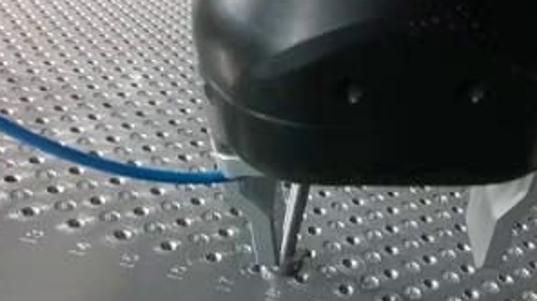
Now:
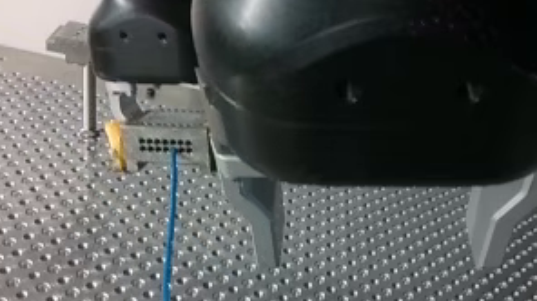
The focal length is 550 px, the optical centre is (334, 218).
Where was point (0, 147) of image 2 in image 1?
out of view
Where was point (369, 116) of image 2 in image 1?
on the gripper
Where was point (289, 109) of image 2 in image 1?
on the gripper
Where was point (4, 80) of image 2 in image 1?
out of view
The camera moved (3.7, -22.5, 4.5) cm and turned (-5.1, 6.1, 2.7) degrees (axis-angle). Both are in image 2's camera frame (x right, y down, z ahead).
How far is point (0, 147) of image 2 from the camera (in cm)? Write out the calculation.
Match in image 1: out of view, so can't triangulate
Estimated depth: about 50.3 cm
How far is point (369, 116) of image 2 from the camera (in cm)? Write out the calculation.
Match in image 1: it moves with the camera, so can't triangulate
Estimated depth: about 8.3 cm
